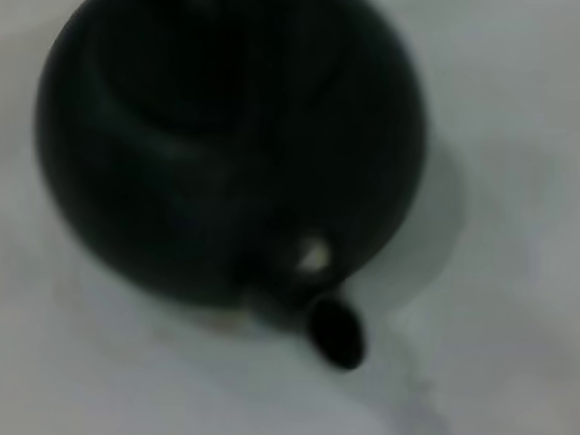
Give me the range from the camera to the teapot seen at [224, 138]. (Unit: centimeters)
22.0 cm
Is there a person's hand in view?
No, there isn't.
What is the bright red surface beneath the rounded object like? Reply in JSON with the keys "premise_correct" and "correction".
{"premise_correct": false, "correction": "The surface beneath the rounded object is pale grey, not bright red."}
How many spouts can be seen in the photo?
There is one spout.
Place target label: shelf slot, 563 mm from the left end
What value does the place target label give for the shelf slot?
The label gives 563 mm from the left end.
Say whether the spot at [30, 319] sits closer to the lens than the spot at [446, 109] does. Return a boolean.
true
